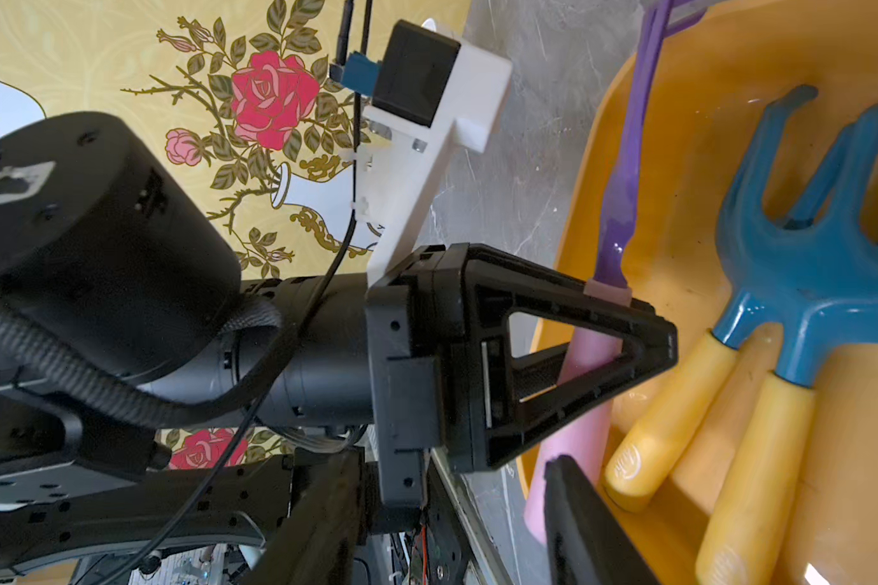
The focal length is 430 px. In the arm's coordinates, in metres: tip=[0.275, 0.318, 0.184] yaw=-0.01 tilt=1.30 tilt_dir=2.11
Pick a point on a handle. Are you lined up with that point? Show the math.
Handle: at (644, 459)
Going straight down, the gripper lands at: (846, 483)
Gap right in the picture ≈ -0.075 m
Gap up in the picture ≈ 0.009 m
Picture right, in the arm's axes = (cos(yaw), sin(yaw)) = (cos(-0.01), sin(-0.01)) = (1.000, -0.010)
Picture up, in the arm's axes = (-sin(yaw), cos(yaw)) = (0.010, 1.000)
Move = gap right * picture right + gap up * picture up = -0.075 * (1.000, -0.010) + 0.009 * (0.010, 1.000) = (-0.075, 0.010) m
Target = tip + move = (0.275, 0.318) + (-0.075, 0.010) = (0.200, 0.328) m
Distance to move = sqrt((-0.075)^2 + 0.010^2) = 0.076 m
Lined up (within 0.02 m)? 0.076 >= 0.02, so no
